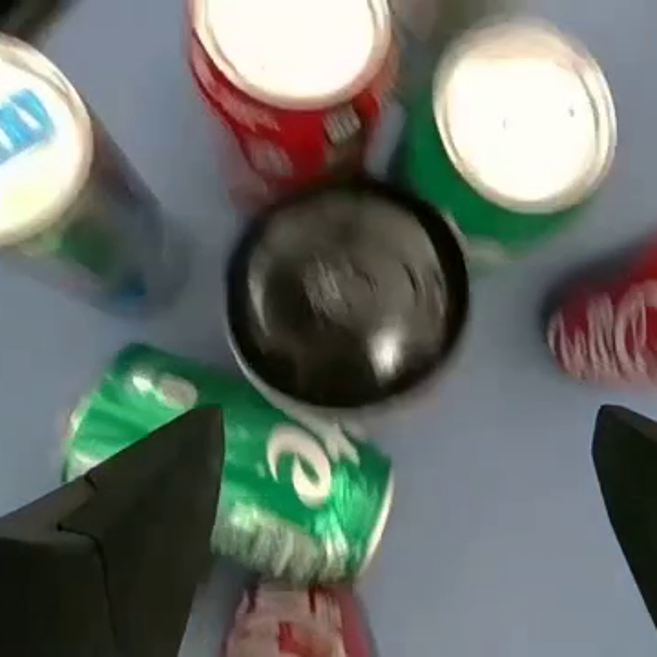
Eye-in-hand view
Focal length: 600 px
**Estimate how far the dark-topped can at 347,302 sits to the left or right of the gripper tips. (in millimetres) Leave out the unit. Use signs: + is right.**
-12

